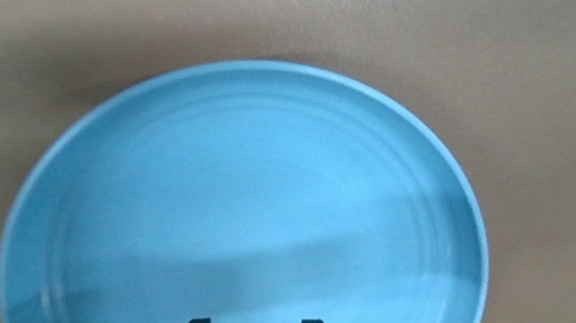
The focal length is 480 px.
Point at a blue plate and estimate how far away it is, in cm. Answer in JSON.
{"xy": [251, 195], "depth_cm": 19.9}
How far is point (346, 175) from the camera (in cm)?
20.0
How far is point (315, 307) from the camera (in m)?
0.218
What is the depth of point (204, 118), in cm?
18.3
